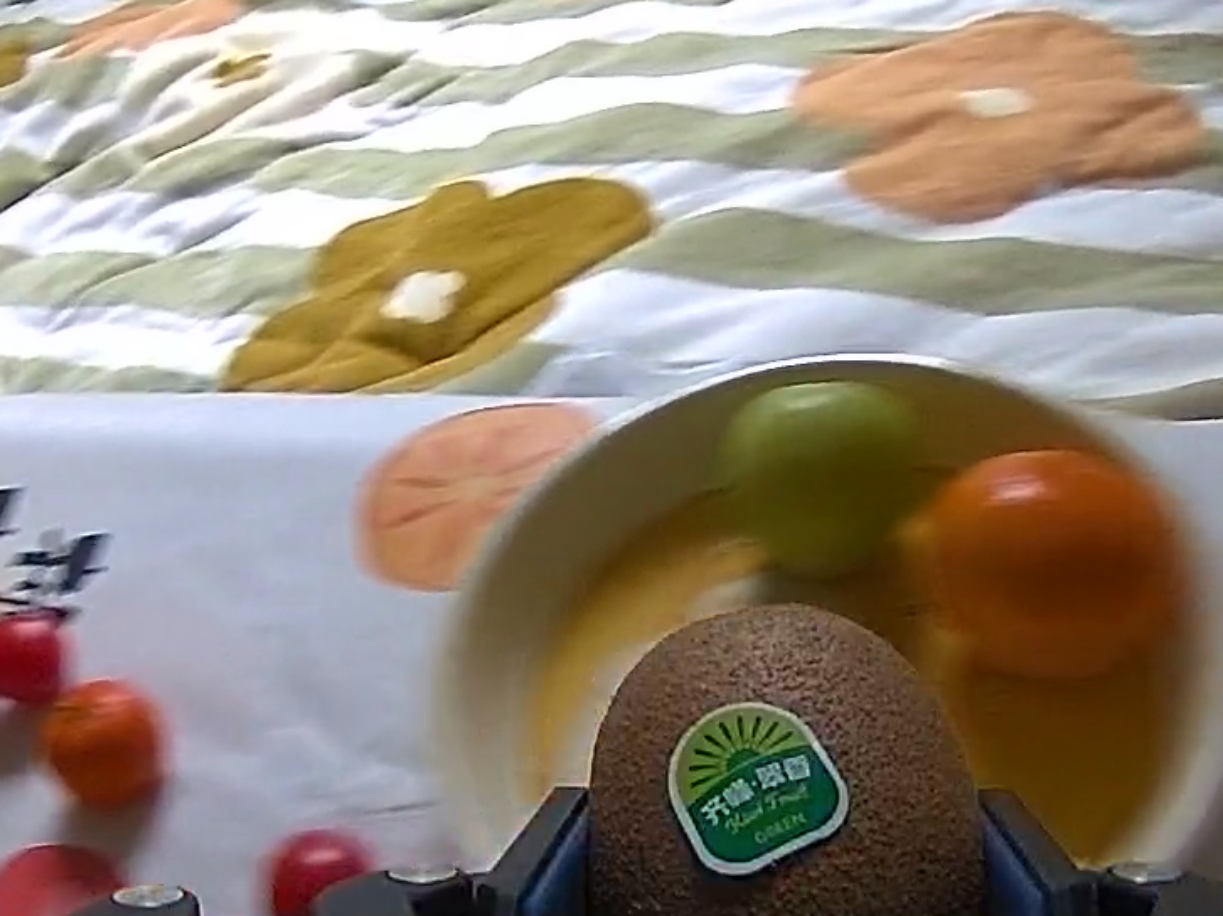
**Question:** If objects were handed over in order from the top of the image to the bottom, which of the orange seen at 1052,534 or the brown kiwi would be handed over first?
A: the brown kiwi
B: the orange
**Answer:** B: the orange

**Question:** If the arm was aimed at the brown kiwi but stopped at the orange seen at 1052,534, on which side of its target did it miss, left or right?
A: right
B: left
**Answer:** A: right

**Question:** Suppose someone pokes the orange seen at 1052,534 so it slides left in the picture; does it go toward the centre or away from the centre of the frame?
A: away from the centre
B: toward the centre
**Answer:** B: toward the centre

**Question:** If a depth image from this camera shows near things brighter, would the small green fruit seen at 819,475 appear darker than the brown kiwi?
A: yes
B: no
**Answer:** A: yes

